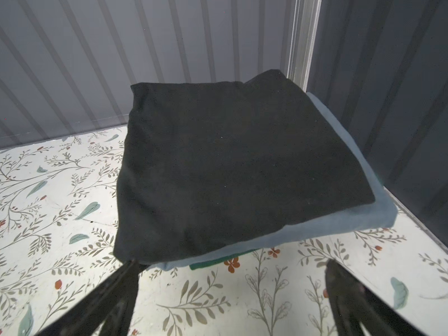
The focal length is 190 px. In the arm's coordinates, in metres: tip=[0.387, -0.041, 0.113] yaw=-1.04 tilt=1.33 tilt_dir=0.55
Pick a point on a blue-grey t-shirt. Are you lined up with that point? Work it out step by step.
Blue-grey t-shirt: at (351, 224)
Spot straight below the gripper: (237, 324)
Offset right in the picture ≈ 0.105 m
Offset up in the picture ≈ 0.055 m
Picture right, in the arm's axes = (cos(yaw), sin(yaw)) = (cos(-1.04), sin(-1.04)) = (0.506, -0.862)
Picture up, in the arm's axes = (-sin(yaw), cos(yaw)) = (0.862, 0.506)
Move = offset right × picture right + offset up × picture up = 0.105 × (0.506, -0.862) + 0.055 × (0.862, 0.506) = (0.101, -0.063) m
Target = tip + move = (0.387, -0.041) + (0.101, -0.063) = (0.488, -0.104) m
Distance to move = √(0.101² + (-0.063)²) = 0.119 m
Lined up (within 0.02 m)? 0.119 ≥ 0.02, so no
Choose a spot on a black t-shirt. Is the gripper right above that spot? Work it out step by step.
Black t-shirt: at (235, 162)
Spot straight below the gripper: (237, 324)
Offset right in the picture ≈ 0.003 m
Offset up in the picture ≈ 0.102 m
Picture right, in the arm's axes = (cos(yaw), sin(yaw)) = (cos(-1.04), sin(-1.04)) = (0.506, -0.862)
Picture up, in the arm's axes = (-sin(yaw), cos(yaw)) = (0.862, 0.506)
Move = offset right × picture right + offset up × picture up = 0.003 × (0.506, -0.862) + 0.102 × (0.862, 0.506) = (0.089, 0.049) m
Target = tip + move = (0.387, -0.041) + (0.089, 0.049) = (0.476, 0.008) m
Distance to move = √(0.089² + 0.049²) = 0.102 m
Lined up (within 0.02 m)? 0.102 ≥ 0.02, so no
